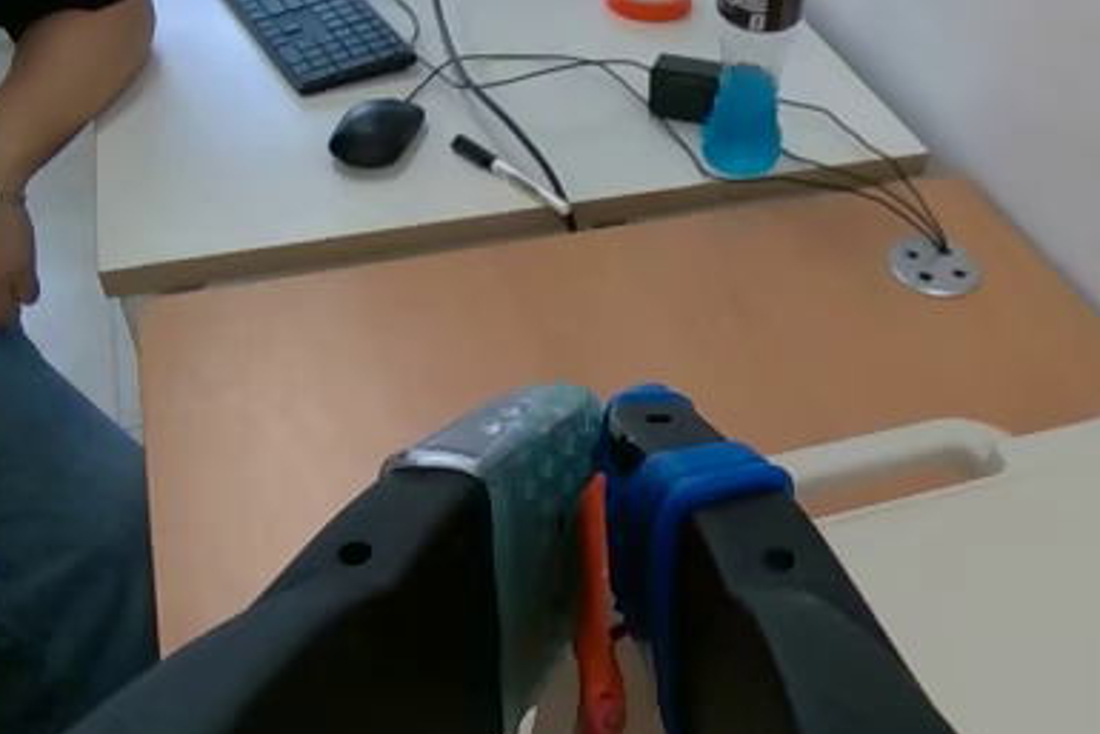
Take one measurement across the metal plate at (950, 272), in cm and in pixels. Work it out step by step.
Real span: about 7.0 cm
Edges: (893, 256), (977, 284)
Span in pixels = sqrt((977 - 893)^2 + (284 - 256)^2) = 89 px
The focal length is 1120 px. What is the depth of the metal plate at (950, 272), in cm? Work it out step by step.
Depth = focal length * real span / span in pixels = 1120 * 7.0 / 89 = 88.1 cm
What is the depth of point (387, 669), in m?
0.087
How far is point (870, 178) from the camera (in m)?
0.986
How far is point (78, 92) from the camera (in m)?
0.905
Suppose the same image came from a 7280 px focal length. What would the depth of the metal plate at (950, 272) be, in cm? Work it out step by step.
Depth = focal length * real span / span in pixels = 7280 * 7.0 / 89 = 572.6 cm
